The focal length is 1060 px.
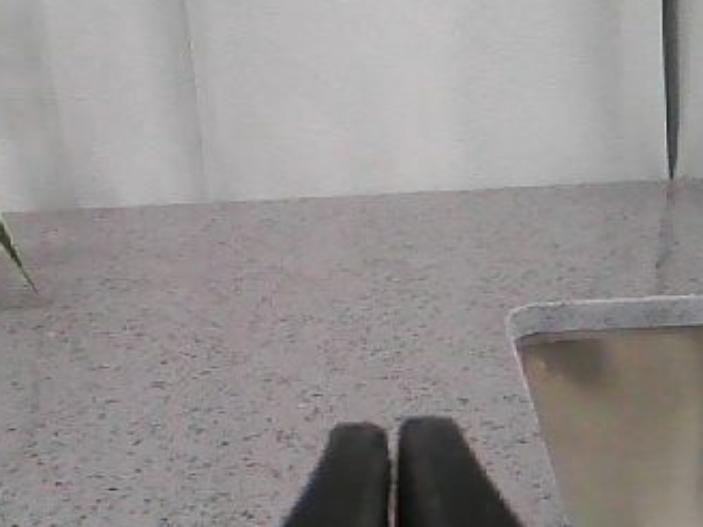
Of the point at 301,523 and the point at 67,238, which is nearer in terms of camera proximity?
the point at 301,523

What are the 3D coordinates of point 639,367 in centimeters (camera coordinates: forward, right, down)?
(44.1, 12.1, 4.4)

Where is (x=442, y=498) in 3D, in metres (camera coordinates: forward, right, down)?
(0.098, 0.008, 0.022)

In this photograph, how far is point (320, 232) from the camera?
0.569 meters

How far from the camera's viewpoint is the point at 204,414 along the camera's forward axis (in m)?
0.394

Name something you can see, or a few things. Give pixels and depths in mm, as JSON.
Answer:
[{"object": "countertop", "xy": [121, 401], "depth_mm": 407}]

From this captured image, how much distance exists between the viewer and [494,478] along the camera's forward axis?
1.127 ft

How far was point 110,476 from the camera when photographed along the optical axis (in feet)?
1.172

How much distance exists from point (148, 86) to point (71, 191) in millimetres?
79

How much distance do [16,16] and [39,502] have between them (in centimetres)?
33.8

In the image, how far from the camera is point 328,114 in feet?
1.993

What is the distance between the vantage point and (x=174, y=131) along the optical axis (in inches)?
24.03

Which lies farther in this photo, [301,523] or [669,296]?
[669,296]

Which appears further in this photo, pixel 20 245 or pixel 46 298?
pixel 20 245

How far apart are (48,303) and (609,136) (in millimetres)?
328

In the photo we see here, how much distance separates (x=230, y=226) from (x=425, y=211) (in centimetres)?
10.9

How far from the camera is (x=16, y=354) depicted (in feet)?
1.483

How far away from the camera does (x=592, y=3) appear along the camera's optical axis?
0.588 meters
